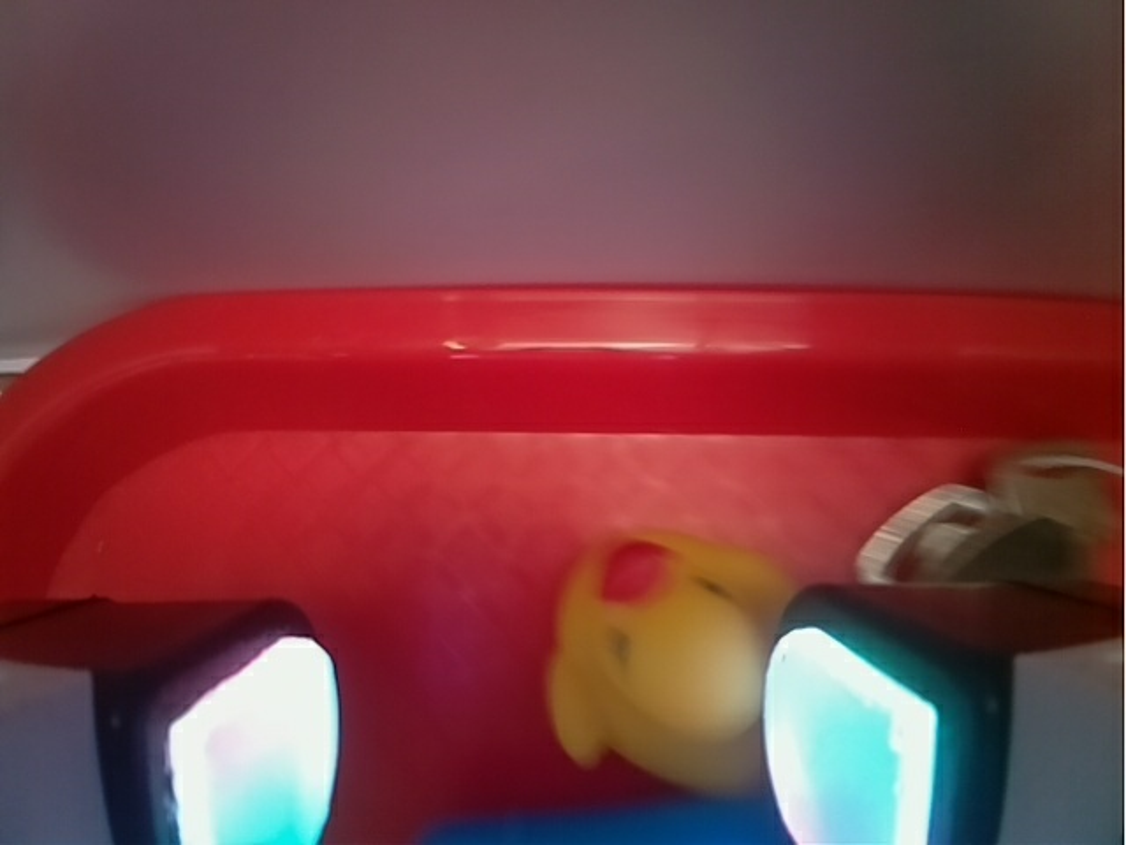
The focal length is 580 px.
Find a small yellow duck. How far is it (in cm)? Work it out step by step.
Pixel: (660, 661)
Endpoints: (642, 767), (688, 538)
Size in pixels = √((688 − 642)² + (767 − 538)²) = 234 px
Real size ≈ 3.5 cm
Depth = focal length × real size ÷ size in pixels = 580 × 3.5 ÷ 234 = 8.7 cm
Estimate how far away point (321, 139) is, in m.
0.074
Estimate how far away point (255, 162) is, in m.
0.077
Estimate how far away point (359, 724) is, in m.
0.091
